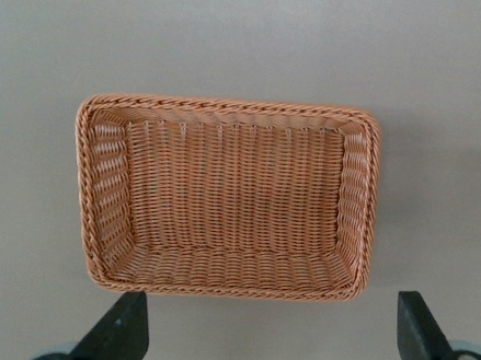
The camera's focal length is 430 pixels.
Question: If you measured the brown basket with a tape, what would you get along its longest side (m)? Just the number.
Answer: 0.340

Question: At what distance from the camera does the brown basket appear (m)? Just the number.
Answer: 0.550

